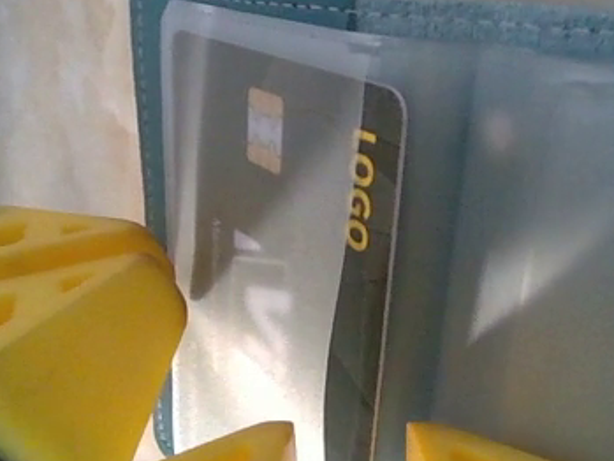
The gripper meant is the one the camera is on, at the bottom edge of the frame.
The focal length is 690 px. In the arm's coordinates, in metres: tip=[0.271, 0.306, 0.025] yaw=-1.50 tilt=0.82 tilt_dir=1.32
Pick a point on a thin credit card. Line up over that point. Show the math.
Thin credit card: pixel (268, 113)
Going straight down, the gripper lands at: (385, 438)
Gap right in the image: about -0.020 m
Gap up in the image: about 0.045 m
Image right, in the arm's axes = (cos(yaw), sin(yaw)) = (cos(-1.50), sin(-1.50)) = (0.071, -0.997)
Image up, in the arm's axes = (-sin(yaw), cos(yaw)) = (0.997, 0.071)
Move = gap right * image right + gap up * image up = -0.020 * (0.071, -0.997) + 0.045 * (0.997, 0.071) = (0.043, 0.023) m
Goal = tip + move = (0.271, 0.306) + (0.043, 0.023) = (0.314, 0.329) m
Distance to move = sqrt(0.043^2 + 0.023^2) = 0.049 m
Lined up already (within 0.02 m)? 0.049 >= 0.02, so no
